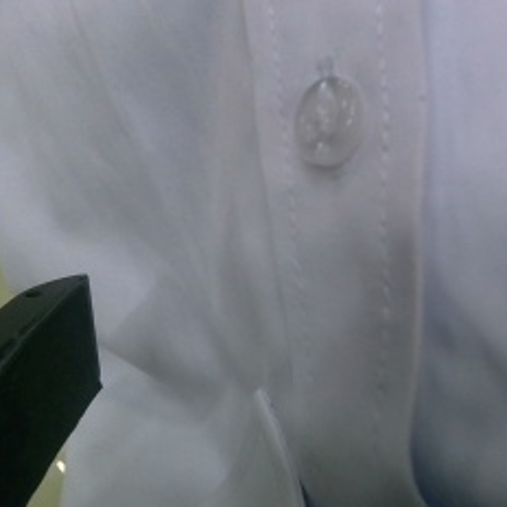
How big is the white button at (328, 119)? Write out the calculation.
Real size ≈ 1.1 cm
Endpoints: (328, 64), (328, 167)
Size in pixels = 167 - 64 = 103 px
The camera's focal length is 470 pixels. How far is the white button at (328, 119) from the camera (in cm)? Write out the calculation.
Depth = focal length * real size / size in pixels = 470 * 1.1 / 103 = 5.0 cm
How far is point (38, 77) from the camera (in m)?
0.092
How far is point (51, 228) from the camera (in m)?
0.101
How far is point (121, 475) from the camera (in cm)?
11.1
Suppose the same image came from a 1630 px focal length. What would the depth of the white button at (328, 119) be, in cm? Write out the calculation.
Depth = focal length * real size / size in pixels = 1630 * 1.1 / 103 = 17.4 cm
